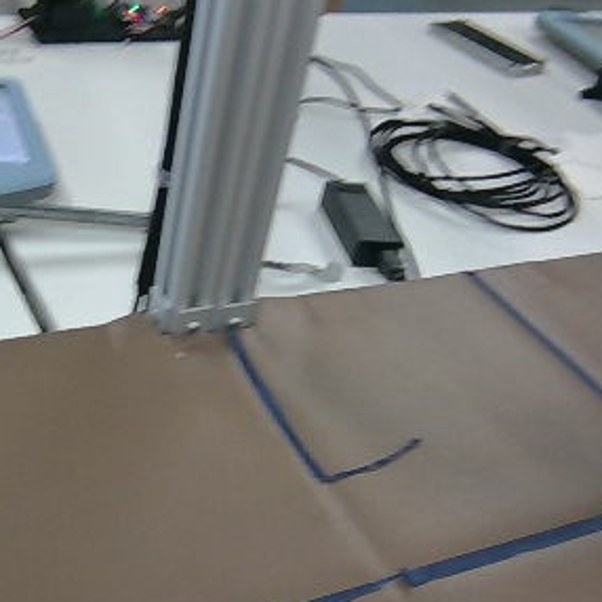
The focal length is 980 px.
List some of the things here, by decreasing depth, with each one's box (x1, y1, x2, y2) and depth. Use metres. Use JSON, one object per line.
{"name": "coiled black cable", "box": [368, 105, 579, 232], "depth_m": 1.045}
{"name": "black power adapter", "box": [320, 181, 408, 280], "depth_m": 0.878}

